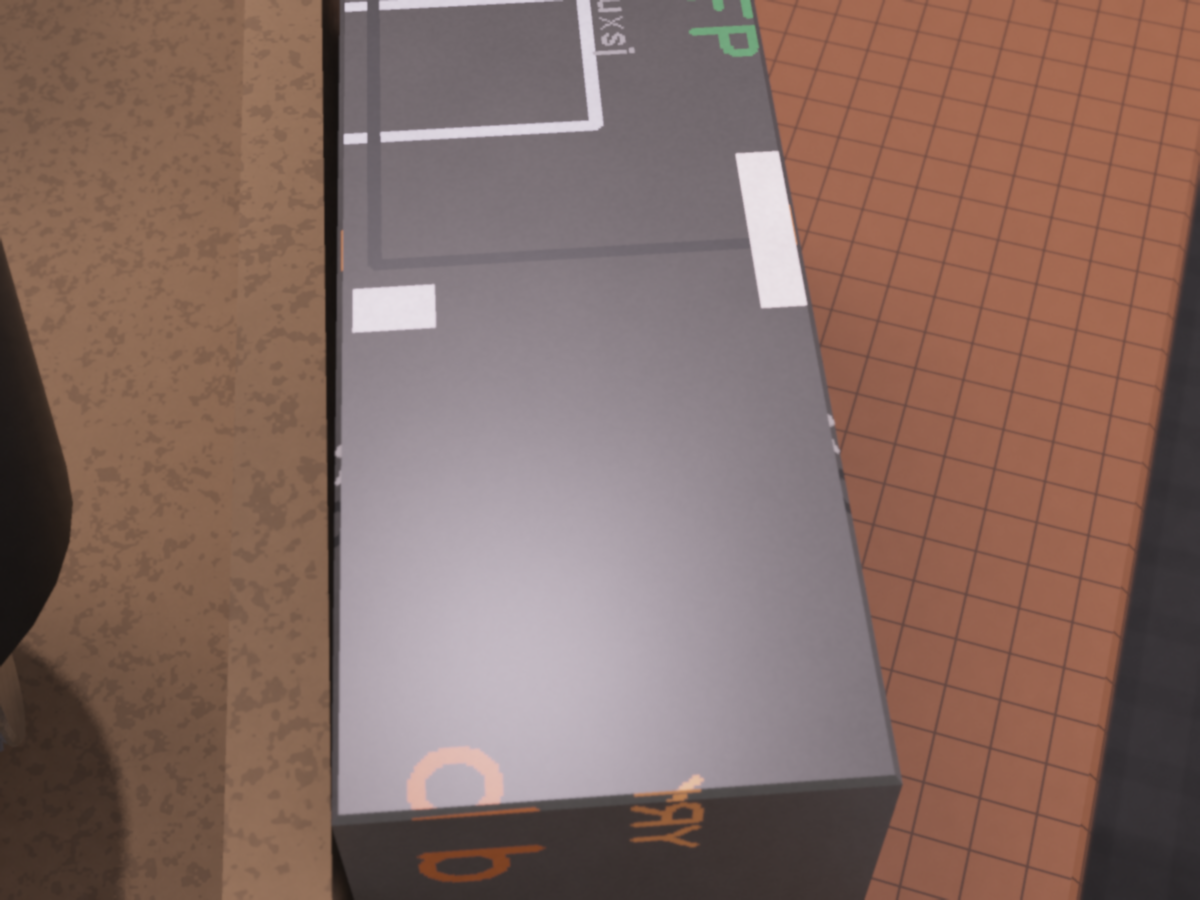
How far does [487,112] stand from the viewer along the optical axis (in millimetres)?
239

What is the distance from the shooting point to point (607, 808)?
183 mm

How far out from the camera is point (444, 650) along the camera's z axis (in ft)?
0.630

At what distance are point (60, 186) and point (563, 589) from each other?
19.9 centimetres

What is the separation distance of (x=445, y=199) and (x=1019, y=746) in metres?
0.133

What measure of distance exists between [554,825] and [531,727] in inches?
0.41

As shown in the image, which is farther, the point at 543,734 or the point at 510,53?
the point at 510,53

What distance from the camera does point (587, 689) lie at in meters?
0.189

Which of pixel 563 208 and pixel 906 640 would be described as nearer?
pixel 563 208

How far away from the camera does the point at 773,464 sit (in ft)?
0.676

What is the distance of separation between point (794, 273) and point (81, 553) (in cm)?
14.4

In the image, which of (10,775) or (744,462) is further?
(10,775)

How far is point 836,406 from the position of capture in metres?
0.327

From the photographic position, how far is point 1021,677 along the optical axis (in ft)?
0.968

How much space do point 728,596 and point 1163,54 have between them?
0.778 feet

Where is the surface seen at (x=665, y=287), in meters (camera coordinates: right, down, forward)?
(0.008, -0.020, 0.221)

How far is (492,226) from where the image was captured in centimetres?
22.7

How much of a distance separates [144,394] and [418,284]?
11.8cm

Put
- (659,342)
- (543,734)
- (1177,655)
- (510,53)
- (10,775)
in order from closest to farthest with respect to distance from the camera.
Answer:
(543,734)
(659,342)
(510,53)
(10,775)
(1177,655)

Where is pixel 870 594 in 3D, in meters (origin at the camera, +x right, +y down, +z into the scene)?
(0.046, 0.025, 0.304)

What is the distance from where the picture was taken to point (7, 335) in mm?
215

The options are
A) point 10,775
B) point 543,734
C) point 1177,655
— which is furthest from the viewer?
point 1177,655

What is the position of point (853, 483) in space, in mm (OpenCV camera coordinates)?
(45, 6, 317)
